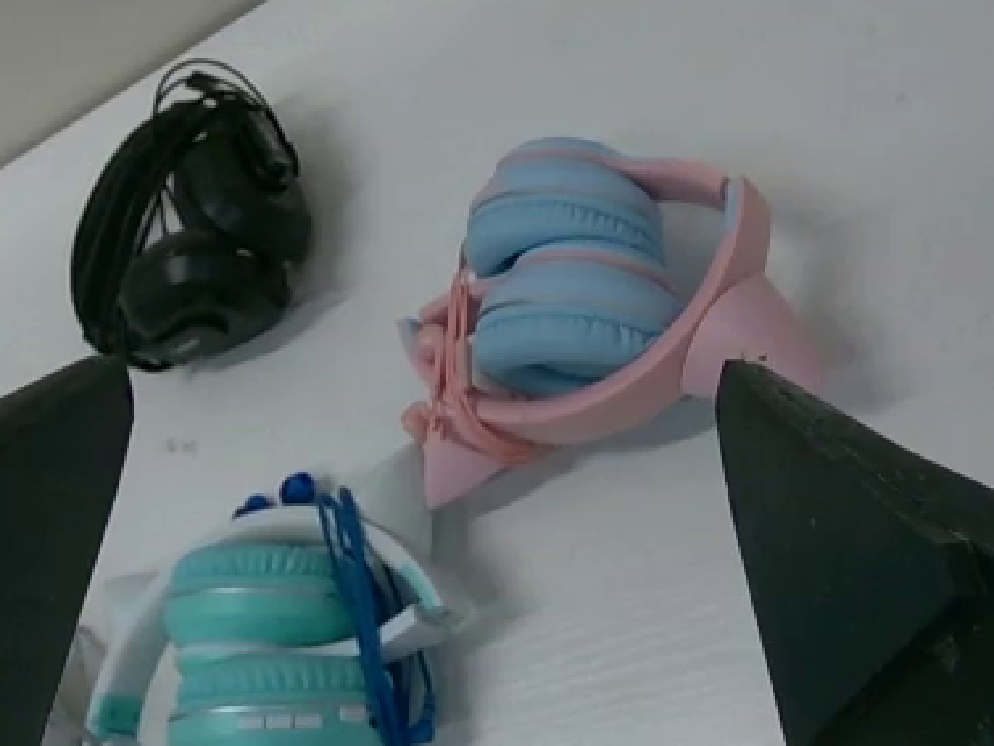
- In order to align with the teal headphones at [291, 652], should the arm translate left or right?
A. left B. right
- A. left
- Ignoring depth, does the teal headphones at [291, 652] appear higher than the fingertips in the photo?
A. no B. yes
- A. no
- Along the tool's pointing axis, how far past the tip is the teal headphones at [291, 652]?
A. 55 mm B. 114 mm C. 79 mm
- A. 55 mm
